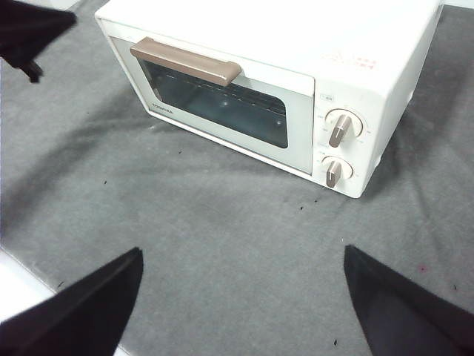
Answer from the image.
How far must the jaws travel forward to reach the level of the oven at pixel (274,82)? 244 millimeters
Which way, up or down in its own camera frame, should the end effector shift to point directly at the oven at pixel (274,82)? Up
For alignment with the oven at pixel (274,82), what lateral step should the arm take? 31 millimeters right
